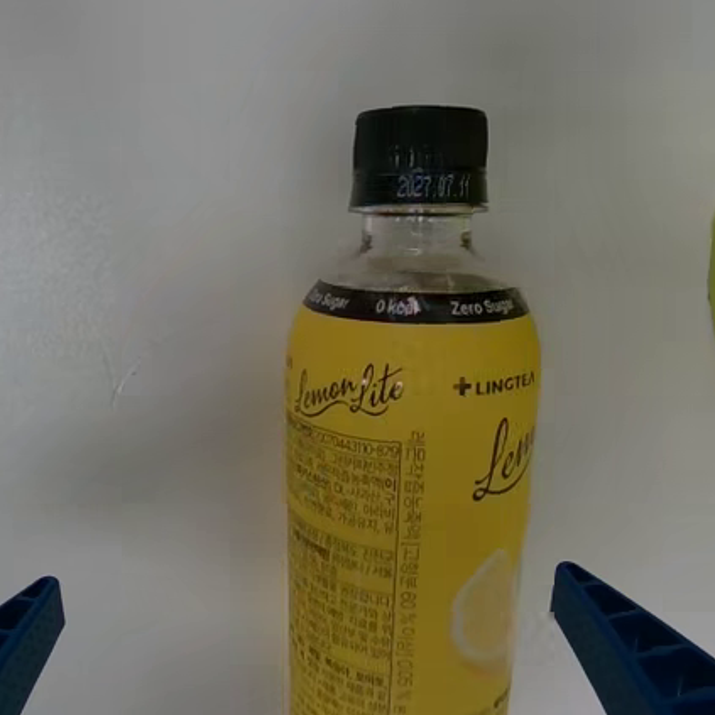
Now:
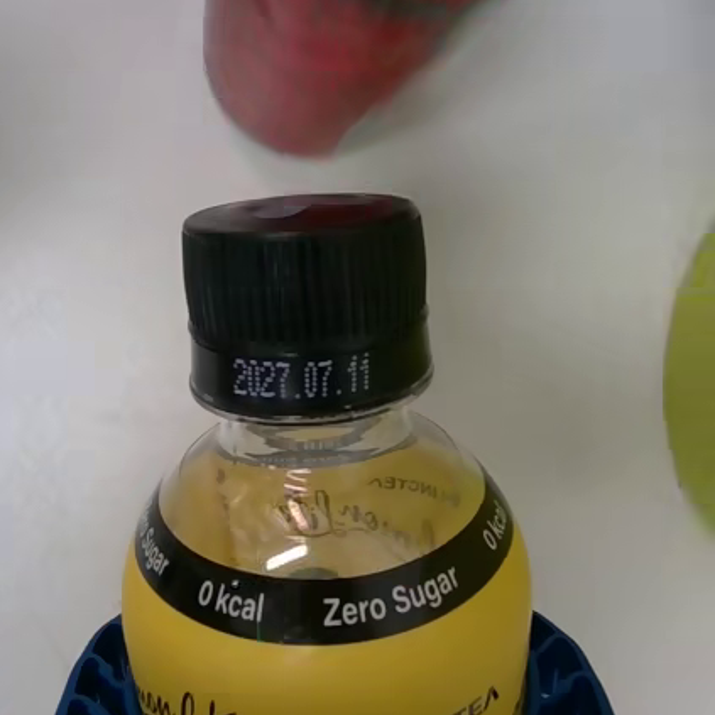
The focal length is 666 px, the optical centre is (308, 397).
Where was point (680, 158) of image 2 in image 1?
out of view
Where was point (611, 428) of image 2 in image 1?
[645, 244]
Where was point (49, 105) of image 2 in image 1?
out of view
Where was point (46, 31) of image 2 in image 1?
out of view
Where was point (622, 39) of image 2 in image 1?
out of view
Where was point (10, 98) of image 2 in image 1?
out of view
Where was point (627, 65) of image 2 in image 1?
out of view
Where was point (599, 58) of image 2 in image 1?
out of view
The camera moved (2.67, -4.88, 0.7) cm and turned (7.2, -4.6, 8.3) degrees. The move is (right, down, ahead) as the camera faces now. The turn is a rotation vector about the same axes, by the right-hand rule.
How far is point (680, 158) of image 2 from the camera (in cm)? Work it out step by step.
In image 1: out of view, so can't triangulate
Depth ≈ 19.2 cm
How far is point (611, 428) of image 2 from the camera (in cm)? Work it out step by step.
In image 1: (645, 244)
Lens distortion: small
With the camera's turn undone = (645, 244) rotated by (-7.2, 4.6, -8.3) degrees = (685, 274)
Parallax in y = 274 − 428 = -154 px
Pixels from centre = 274 − 397 = -123 px
Depth = (focal length × move down − pixels from centre × move ahead) / parallax = (666 × (-4.88) − (-123) × 0.7) / (-154) = (-3250.08 − (-86.1)) / (-154) = -3163.98 / (-154) = 20.5 cm
